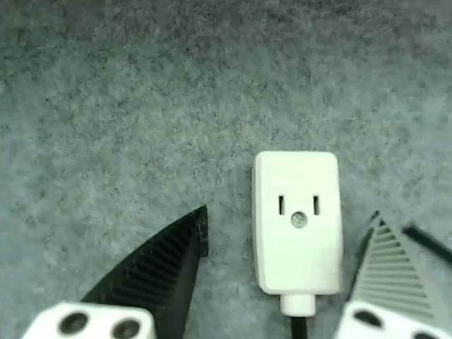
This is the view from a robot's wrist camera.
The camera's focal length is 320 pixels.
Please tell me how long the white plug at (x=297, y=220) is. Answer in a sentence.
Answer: The real-world length of the white plug at (x=297, y=220) comes to approximately 58 millimetres.
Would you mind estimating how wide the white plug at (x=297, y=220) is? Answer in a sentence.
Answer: Edge to edge, the white plug at (x=297, y=220) spans 31 millimetres.
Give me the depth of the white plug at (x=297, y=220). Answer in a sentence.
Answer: From the lens, the white plug at (x=297, y=220) is about 116 millimetres away.
